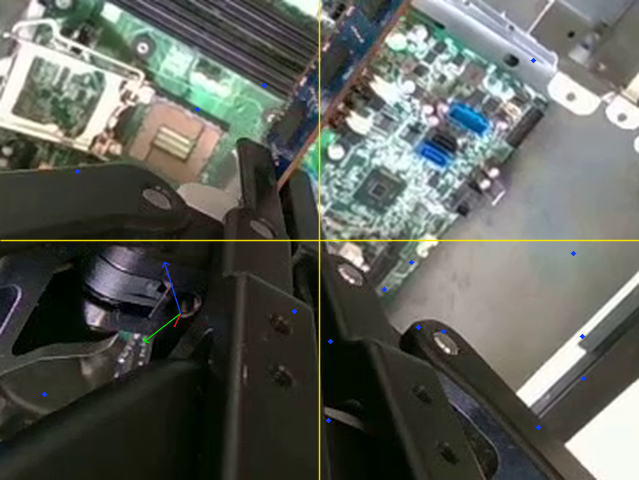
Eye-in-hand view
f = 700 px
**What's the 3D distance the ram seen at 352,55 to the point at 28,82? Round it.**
It's about 0.24 m.

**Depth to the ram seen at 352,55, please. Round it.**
The ram seen at 352,55 sits about 0.16 m away.

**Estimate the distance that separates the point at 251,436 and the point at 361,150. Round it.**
Somewhere around 0.31 m.

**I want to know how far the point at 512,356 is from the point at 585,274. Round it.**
Roughly 0.05 m.

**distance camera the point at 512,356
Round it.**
0.32 m or so.

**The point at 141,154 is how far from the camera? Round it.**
The depth is 0.36 m.

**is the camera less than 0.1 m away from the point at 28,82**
no

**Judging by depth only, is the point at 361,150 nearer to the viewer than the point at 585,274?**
no

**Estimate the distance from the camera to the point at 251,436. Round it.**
It's roughly 0.07 m from the lens.

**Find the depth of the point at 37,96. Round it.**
It's about 0.34 m away.

